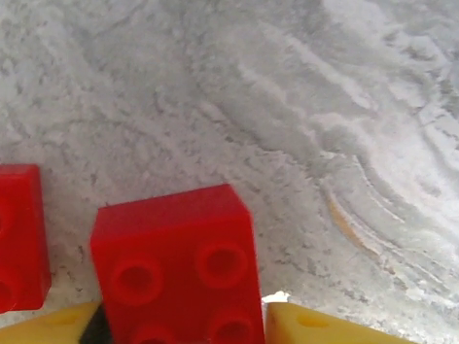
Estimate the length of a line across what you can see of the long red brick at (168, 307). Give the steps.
Real size ≈ 3.1 cm
Endpoints: (107, 316), (259, 296)
Size in the image = √((259 - 107)² + (316 - 296)²) = 153 px
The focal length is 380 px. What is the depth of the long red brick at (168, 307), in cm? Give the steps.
Distance from the camera = focal length × real size / size in the image = 380 × 3.1 / 153 = 7.7 cm
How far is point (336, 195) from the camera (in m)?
0.094
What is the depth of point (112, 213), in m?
0.084
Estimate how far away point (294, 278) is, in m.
0.100
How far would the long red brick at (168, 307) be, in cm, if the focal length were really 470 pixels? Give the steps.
Distance from the camera = focal length × real size / size in the image = 470 × 3.1 / 153 = 9.5 cm
